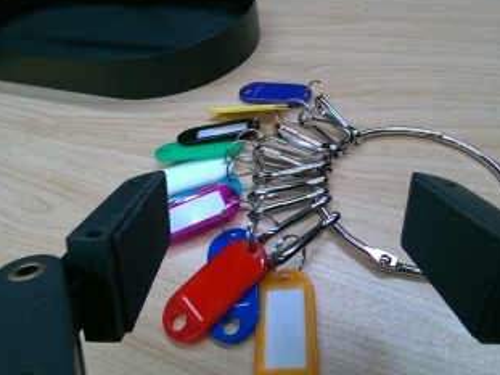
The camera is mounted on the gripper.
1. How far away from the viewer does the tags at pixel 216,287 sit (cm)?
roughly 13.2 cm
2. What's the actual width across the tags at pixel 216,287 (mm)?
roughly 19 mm
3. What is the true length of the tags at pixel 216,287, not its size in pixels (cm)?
roughly 4.8 cm
